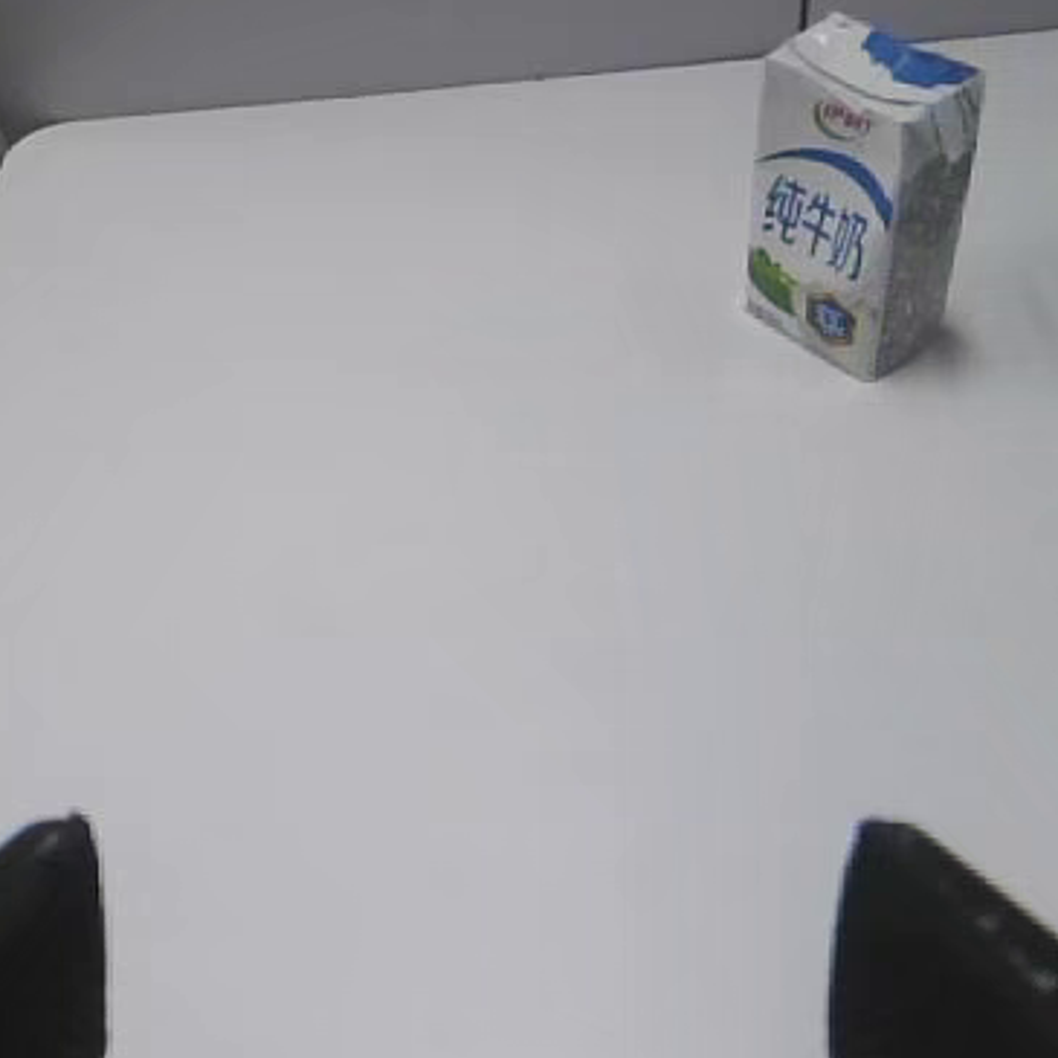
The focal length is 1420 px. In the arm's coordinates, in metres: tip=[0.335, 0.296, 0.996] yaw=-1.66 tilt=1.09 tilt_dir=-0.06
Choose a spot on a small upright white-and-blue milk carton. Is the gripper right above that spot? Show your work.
Small upright white-and-blue milk carton: at (862, 195)
Where the gripper would land: below the image
Gap right in the image ≈ 0.121 m
Gap up in the image ≈ 0.319 m
Image right, in the arm's axes = (cos(yaw), sin(yaw)) = (cos(-1.66), sin(-1.66)) = (-0.089, -0.996)
Image up, in the arm's axes = (-sin(yaw), cos(yaw)) = (0.996, -0.089)
Move = gap right × image right + gap up × image up = 0.121 × (-0.089, -0.996) + 0.319 × (0.996, -0.089) = (0.307, -0.149) m
New position = tip + move = (0.335, 0.296) + (0.307, -0.149) = (0.642, 0.147) m
Distance to move = √(0.307² + (-0.149)²) = 0.341 m
Lined up (within 0.02 m)? 0.341 ≥ 0.02, so no
